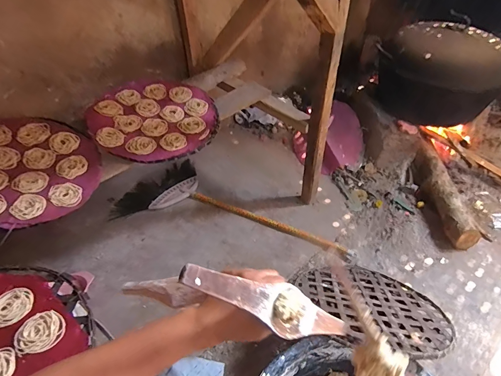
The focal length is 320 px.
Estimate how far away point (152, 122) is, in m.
0.925
